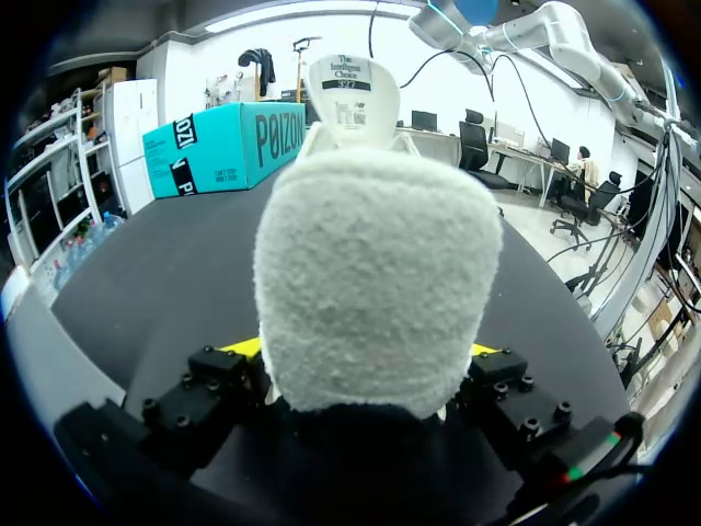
<question>Depth reading at point x=489, y=357 in inches?</question>
<answer>2.7 inches.</answer>
<question>Estimate depth: point x=241, y=80. Report lengths in inches.</question>
<answer>84.4 inches.</answer>
<question>Tell me the distance from the viewpoint to point x=523, y=125. Report lengths in inches.</question>
<answer>96.7 inches.</answer>
<question>Can you estimate how far point x=241, y=80 is from point x=466, y=134 in inches?</question>
<answer>115.5 inches.</answer>
<question>Point x=243, y=284 is how far from point x=222, y=193 in inches?</question>
<answer>10.8 inches.</answer>
<question>Estimate how far point x=489, y=357 lies from point x=523, y=125 in the physical scene. Report lengths in inches.</question>
<answer>161.4 inches.</answer>
<question>Find the depth of point x=222, y=193. Report lengths in inches.</question>
<answer>14.1 inches.</answer>
